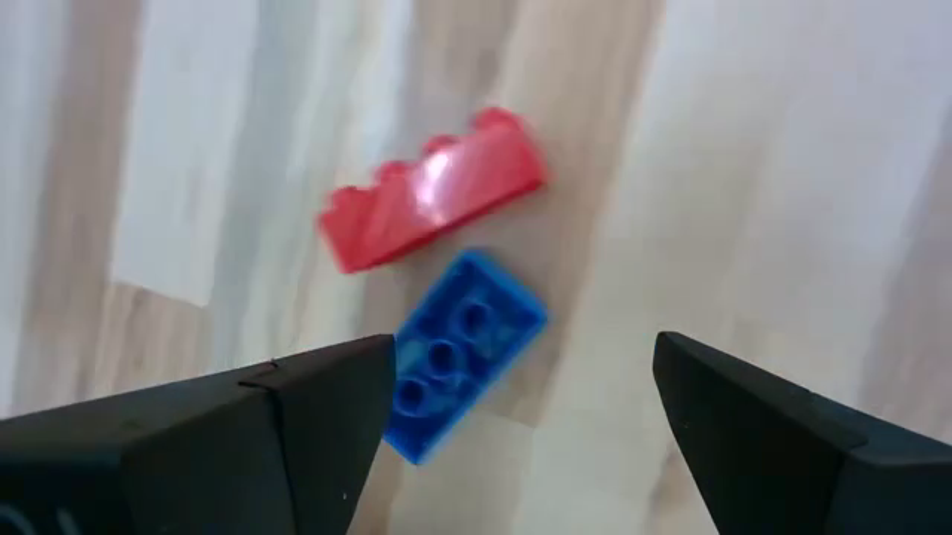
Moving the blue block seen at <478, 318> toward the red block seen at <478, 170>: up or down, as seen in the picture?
up

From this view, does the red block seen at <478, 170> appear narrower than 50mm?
yes

